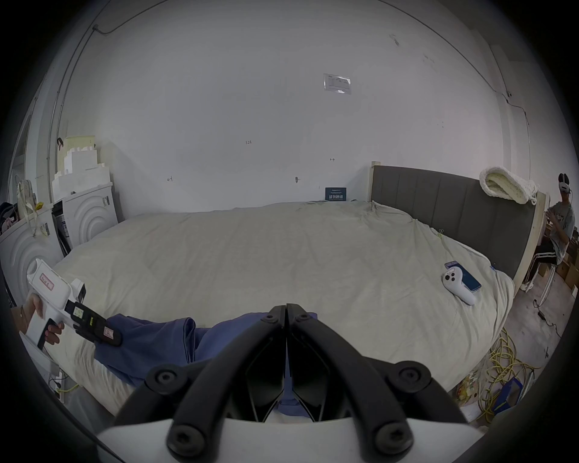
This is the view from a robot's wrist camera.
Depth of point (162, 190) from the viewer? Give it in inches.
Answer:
Around 43.0 inches.
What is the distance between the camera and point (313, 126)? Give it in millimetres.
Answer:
Roughly 1086 millimetres.
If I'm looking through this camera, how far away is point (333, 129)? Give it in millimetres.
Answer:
About 1105 millimetres.
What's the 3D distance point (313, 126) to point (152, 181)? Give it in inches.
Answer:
They're about 52.0 inches apart.
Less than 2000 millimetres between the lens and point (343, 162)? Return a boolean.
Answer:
True
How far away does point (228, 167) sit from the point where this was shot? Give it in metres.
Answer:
Depth: 1.120 metres.
